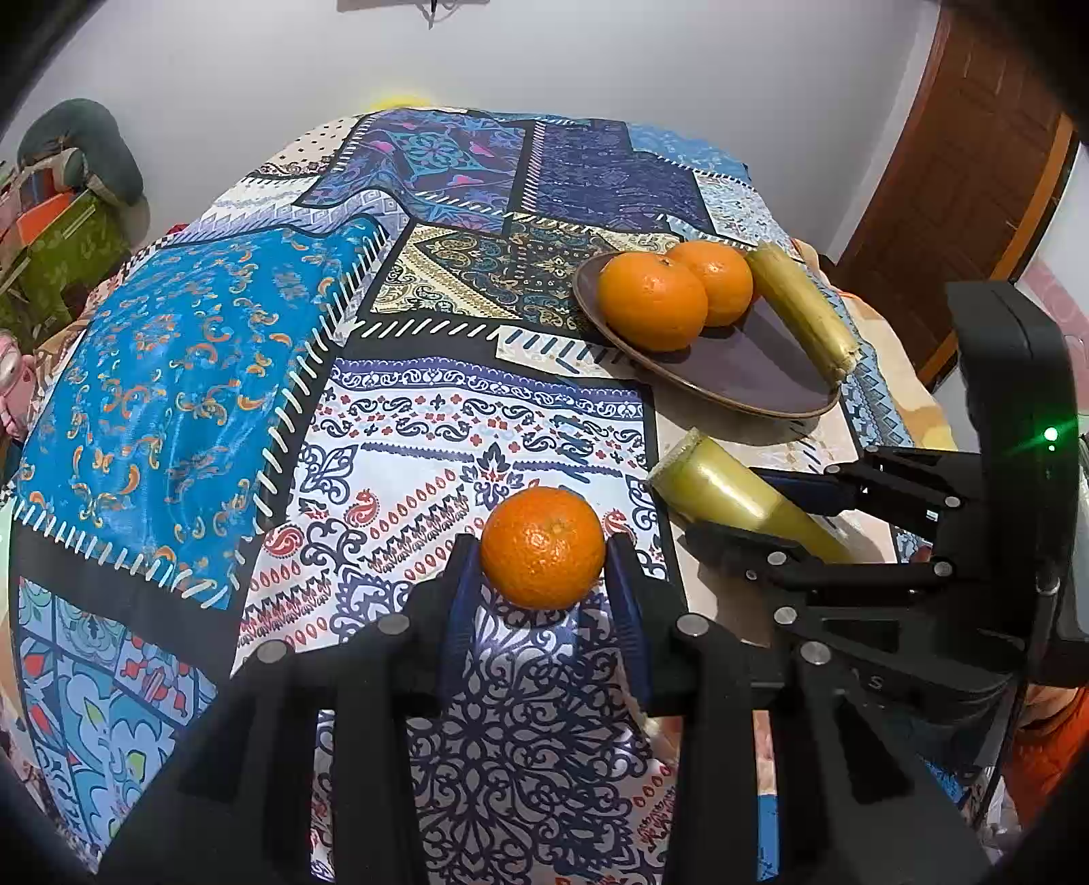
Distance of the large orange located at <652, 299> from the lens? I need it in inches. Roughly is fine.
8
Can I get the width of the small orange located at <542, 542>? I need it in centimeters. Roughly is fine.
3
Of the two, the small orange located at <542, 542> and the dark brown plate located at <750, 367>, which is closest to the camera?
small orange
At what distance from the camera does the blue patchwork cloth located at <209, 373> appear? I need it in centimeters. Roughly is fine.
16
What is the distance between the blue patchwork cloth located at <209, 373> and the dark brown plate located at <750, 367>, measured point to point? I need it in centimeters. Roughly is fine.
31
